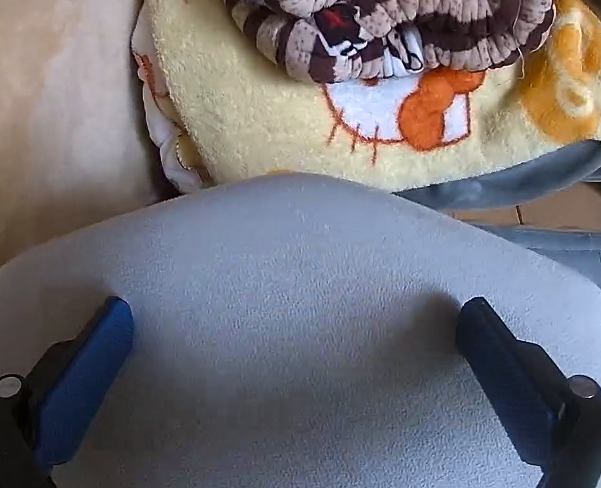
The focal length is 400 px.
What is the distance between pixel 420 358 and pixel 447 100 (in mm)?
133

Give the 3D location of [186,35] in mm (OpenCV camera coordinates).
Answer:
(-66, -118, 197)

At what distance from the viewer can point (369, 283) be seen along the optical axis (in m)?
0.114

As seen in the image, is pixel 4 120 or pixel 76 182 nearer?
pixel 4 120

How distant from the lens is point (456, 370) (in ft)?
0.320

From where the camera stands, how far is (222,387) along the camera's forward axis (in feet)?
0.320

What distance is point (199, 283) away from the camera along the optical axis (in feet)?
0.375

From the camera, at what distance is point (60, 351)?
0.078 m

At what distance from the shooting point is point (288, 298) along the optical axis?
112mm

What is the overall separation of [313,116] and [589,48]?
0.157 meters

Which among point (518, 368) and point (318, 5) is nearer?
point (518, 368)

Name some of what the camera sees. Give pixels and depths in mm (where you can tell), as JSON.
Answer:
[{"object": "grey padded board", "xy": [300, 382]}, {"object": "yellow cartoon towel", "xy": [429, 131], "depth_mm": 181}]

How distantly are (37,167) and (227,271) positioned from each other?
132mm

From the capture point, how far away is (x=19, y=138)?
0.160m

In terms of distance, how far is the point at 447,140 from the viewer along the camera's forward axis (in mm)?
181

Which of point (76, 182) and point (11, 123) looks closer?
point (11, 123)

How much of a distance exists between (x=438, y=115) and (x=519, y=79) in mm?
51

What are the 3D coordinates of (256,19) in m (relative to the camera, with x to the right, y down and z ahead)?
(-0.022, -0.110, 0.172)
